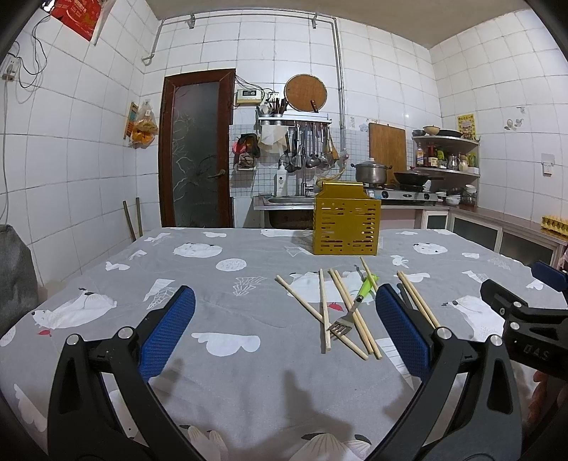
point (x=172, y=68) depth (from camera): 139 cm.
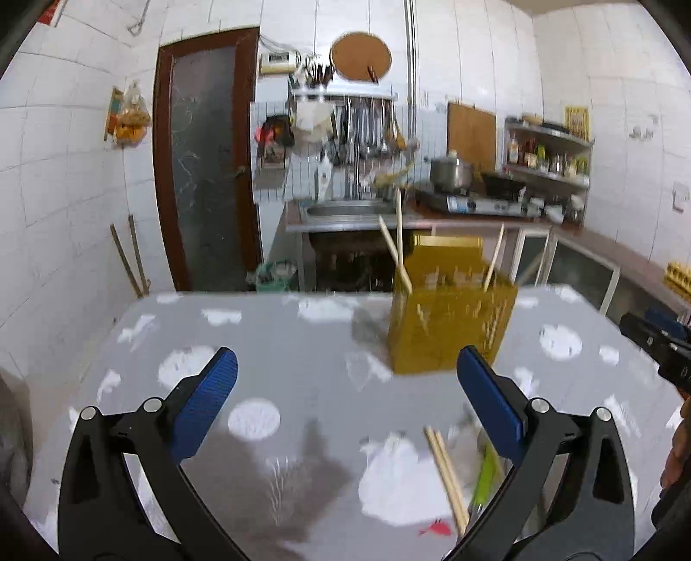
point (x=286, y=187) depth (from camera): 145 cm.
